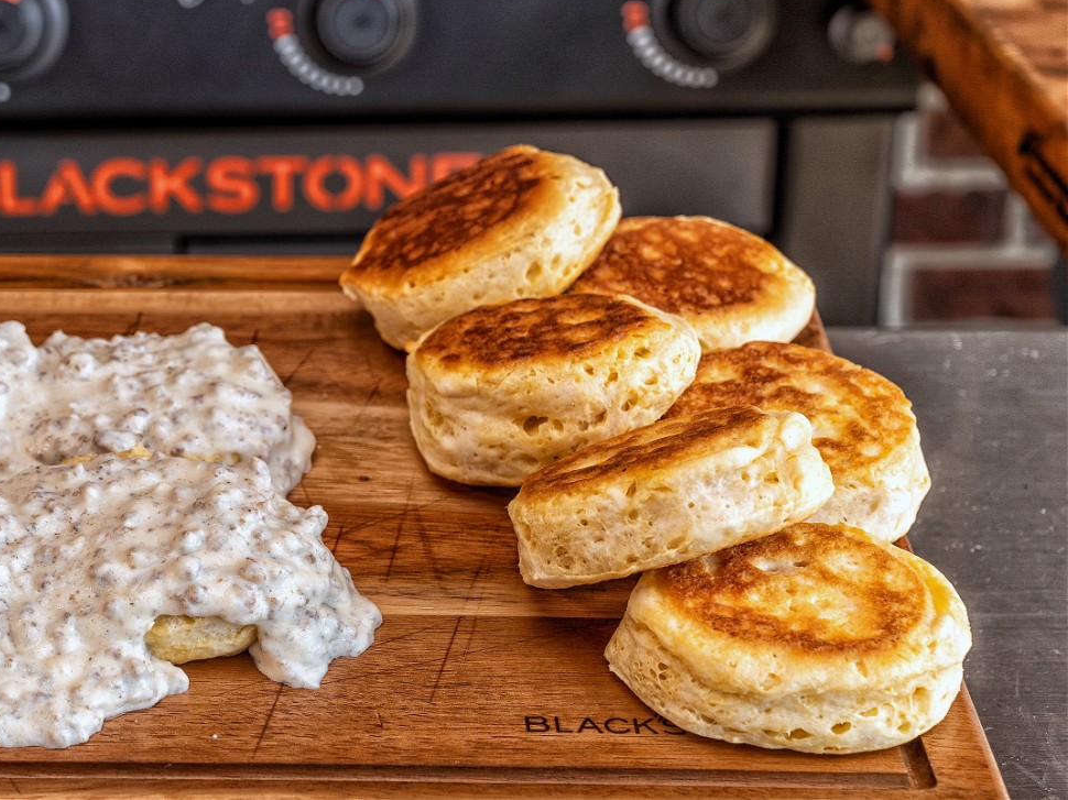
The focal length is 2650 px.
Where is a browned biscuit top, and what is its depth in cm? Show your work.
Position in the image: (801, 591)
Opposite edges: (642, 580), (932, 598)
Span in the image = sqrt((932 - 642)**2 + (598 - 580)**2) = 291 px
True span ~ 6.4 cm
Depth = focal length * true span / span in the image = 2650 * 6.4 / 291 = 58.3 cm
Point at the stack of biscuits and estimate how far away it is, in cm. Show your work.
Position in the image: (674, 448)
Opposite edges: (431, 189), (933, 723)
Span in the image = sqrt((933 - 431)**2 + (723 - 189)**2) = 733 px
True span ~ 17.3 cm
Depth = focal length * true span / span in the image = 2650 * 17.3 / 733 = 62.5 cm
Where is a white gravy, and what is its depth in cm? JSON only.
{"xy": [25, 594], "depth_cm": 62.1}
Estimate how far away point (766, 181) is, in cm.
91.6
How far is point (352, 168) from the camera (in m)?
0.906
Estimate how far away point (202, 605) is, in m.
0.607
